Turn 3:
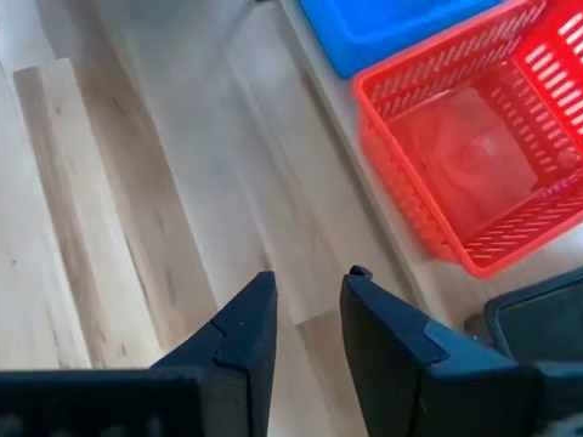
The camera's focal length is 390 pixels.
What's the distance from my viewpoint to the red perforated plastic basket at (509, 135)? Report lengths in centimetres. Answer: 26.7
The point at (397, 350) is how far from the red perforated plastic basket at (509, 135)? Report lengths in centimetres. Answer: 24.7
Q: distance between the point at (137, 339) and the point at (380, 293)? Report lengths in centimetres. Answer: 21.0
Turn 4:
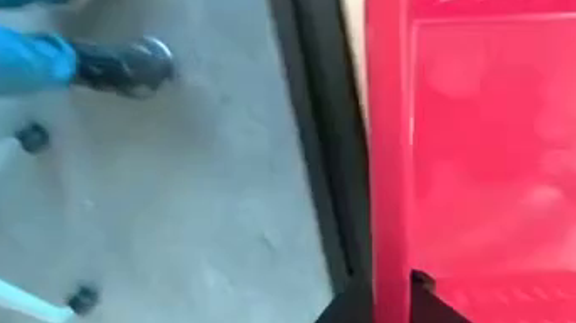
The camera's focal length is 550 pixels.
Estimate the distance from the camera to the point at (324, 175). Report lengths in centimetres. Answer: 17.0
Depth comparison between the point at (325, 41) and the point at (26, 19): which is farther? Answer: point at (26, 19)
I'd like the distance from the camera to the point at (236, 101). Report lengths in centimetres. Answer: 107.5
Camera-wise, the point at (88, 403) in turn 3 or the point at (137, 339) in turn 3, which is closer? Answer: point at (88, 403) in turn 3
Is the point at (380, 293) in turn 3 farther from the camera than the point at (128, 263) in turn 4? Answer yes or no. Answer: no
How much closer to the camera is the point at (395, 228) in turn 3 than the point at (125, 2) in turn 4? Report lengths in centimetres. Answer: 84.8
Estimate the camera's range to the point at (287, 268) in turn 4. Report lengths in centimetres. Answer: 112.6
